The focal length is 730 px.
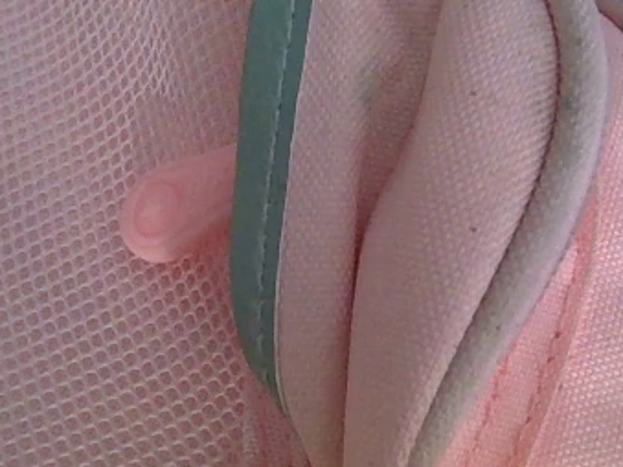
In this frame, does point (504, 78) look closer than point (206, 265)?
Yes

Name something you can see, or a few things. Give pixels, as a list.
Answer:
- grey strip (263, 94)

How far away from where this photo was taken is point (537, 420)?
91mm

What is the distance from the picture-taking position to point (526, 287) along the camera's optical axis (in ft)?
0.23

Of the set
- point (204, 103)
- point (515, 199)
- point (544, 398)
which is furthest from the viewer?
point (204, 103)

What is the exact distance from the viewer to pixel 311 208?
8.7 centimetres

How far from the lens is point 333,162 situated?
0.09 meters

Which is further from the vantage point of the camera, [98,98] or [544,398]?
[98,98]

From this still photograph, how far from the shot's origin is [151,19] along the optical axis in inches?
5.09

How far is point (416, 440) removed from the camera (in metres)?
0.07

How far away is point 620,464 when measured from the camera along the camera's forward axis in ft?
0.30

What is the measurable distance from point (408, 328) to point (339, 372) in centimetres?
1.3

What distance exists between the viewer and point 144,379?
11.7 centimetres

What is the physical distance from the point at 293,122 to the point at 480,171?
2.8 centimetres

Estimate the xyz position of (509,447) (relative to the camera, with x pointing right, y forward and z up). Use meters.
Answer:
(0.025, 0.090, -0.027)

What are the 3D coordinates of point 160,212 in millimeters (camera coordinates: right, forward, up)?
(-24, 117, 3)
